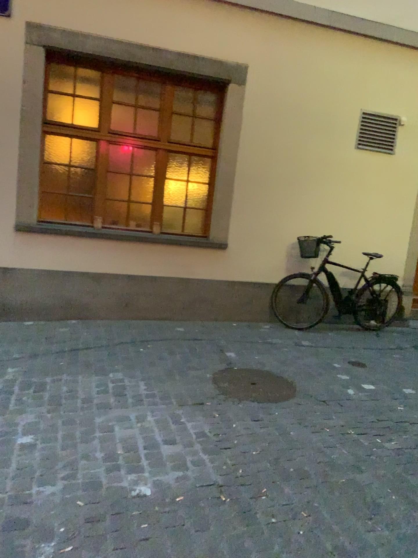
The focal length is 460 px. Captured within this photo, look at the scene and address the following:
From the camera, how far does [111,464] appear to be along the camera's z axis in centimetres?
252

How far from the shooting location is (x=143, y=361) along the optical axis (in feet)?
13.8

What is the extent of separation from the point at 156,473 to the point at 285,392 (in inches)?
62.4

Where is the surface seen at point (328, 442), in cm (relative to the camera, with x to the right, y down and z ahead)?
(76, 107, 294)

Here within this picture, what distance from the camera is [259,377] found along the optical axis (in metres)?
4.07

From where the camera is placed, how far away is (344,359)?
4750 mm

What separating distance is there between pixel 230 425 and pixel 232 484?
705 millimetres

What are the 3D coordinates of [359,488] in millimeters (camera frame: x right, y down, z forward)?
(792, 1128, 2432)

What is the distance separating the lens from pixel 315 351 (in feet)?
16.3

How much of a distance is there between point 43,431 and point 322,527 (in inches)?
66.9

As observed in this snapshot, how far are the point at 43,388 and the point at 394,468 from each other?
2456 mm

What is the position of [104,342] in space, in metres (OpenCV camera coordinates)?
(-1.03, 0.69, 4.60)

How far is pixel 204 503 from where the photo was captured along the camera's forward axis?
2225 millimetres

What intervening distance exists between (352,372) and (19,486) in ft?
10.2

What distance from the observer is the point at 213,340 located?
4969mm

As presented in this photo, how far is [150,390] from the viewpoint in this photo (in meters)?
3.60

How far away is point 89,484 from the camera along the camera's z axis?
2.32 metres
